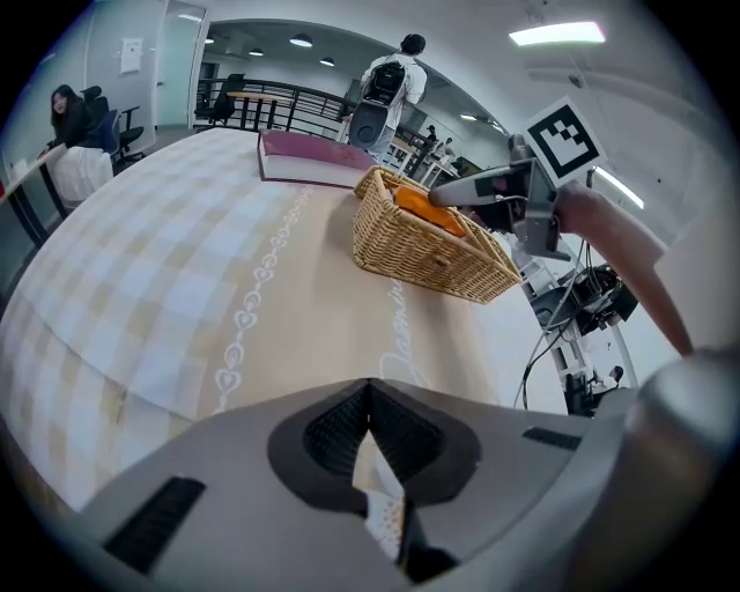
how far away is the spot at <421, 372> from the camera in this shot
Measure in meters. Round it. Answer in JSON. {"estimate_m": 0.18}
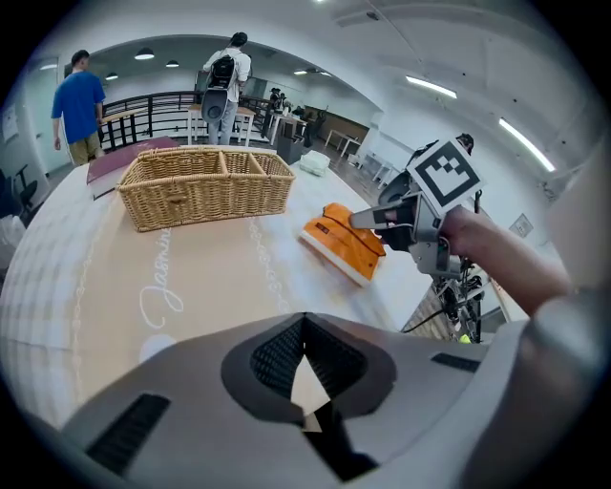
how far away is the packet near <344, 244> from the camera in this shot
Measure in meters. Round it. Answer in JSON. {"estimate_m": 0.25}
